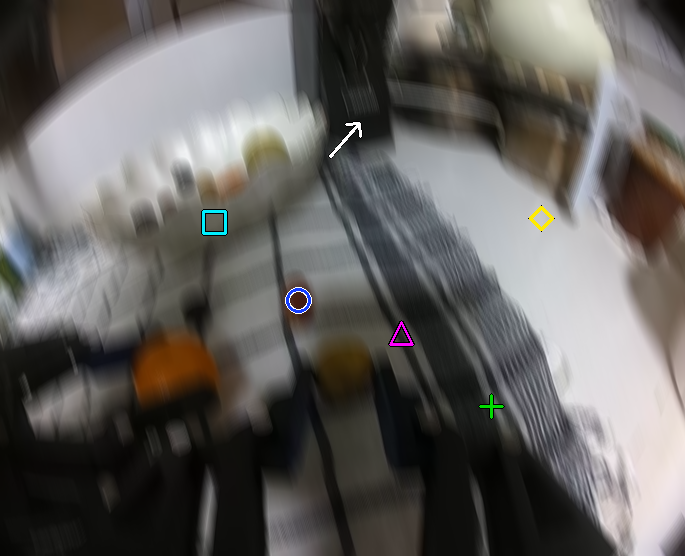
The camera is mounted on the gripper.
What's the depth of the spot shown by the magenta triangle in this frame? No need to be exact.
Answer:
It's about 15 centimeters away.
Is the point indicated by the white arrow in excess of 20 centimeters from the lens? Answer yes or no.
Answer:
Yes
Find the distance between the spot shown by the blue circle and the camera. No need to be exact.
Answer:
Its depth is about 16 centimeters.
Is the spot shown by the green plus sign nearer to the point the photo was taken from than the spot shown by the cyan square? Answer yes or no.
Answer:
Yes
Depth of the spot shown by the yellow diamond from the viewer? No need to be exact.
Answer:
The spot shown by the yellow diamond sits about 21 centimeters away.
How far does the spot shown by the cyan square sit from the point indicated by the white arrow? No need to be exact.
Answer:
I'd say 22 centimeters.
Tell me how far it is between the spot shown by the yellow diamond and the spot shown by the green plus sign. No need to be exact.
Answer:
20 centimeters
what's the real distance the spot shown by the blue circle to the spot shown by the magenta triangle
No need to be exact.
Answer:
Close to 6 centimeters.
